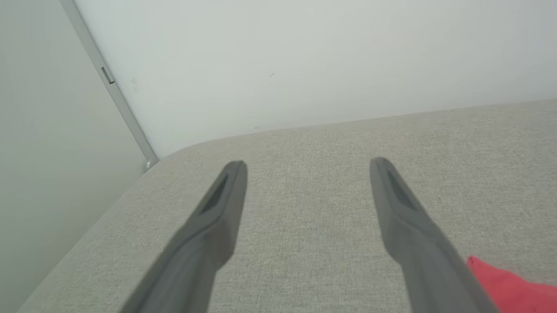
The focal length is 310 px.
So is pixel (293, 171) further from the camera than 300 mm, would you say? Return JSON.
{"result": true}
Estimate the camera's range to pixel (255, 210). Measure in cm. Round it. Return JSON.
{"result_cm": 33}
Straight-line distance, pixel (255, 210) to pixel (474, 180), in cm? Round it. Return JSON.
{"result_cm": 22}
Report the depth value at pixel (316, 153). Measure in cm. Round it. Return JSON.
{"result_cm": 40}
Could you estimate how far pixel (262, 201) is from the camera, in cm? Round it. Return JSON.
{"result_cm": 34}
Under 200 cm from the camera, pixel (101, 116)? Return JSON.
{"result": true}
